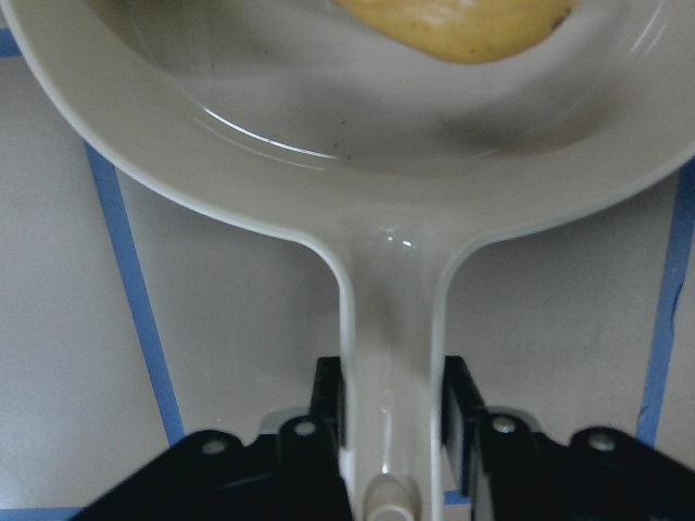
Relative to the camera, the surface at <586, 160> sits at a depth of sixteen centimetres.
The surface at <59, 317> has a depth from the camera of twenty-three centimetres.
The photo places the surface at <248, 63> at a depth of eighteen centimetres.
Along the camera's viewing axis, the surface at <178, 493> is nine centimetres out.
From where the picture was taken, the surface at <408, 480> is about fifteen centimetres away.
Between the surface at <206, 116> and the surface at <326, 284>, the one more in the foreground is the surface at <206, 116>.
